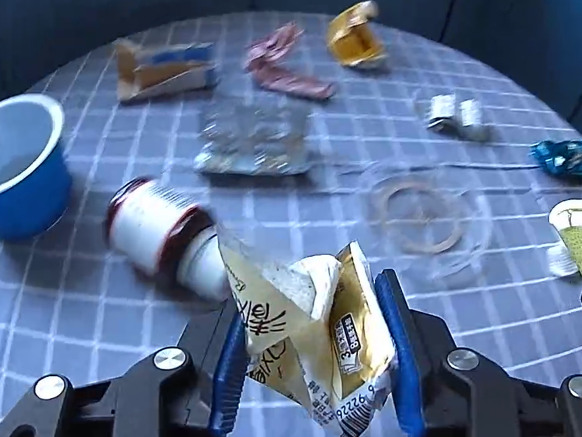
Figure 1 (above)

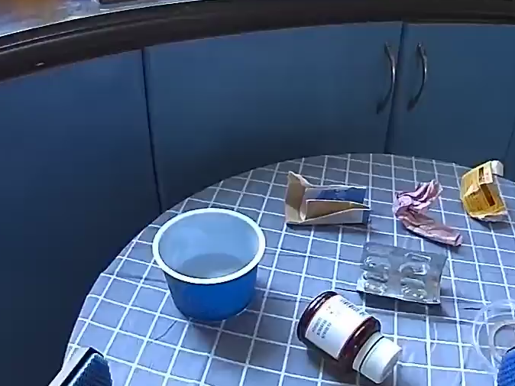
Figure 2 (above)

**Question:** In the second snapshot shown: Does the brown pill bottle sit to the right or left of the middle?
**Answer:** right

